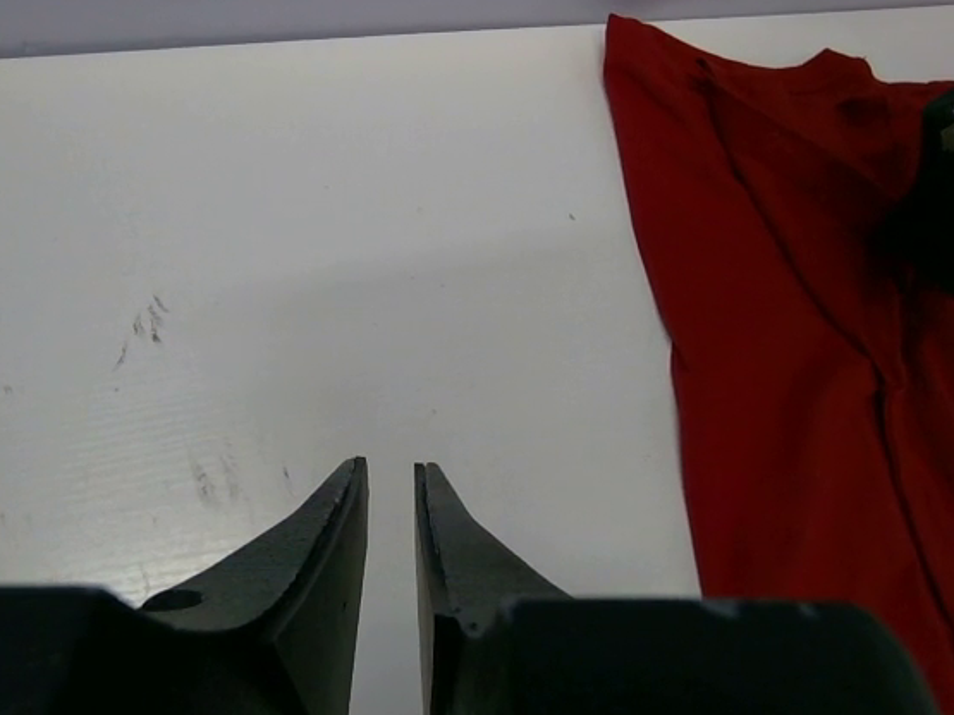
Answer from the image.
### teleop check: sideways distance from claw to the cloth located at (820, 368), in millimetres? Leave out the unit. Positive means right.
+229

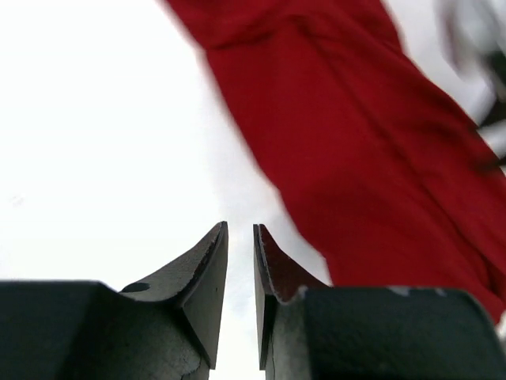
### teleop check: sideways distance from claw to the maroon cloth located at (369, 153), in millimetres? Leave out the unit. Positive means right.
+131

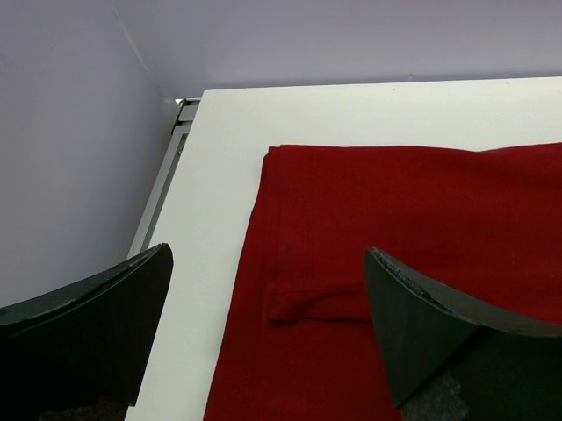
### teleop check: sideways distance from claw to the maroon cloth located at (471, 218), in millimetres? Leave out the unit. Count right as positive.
+135

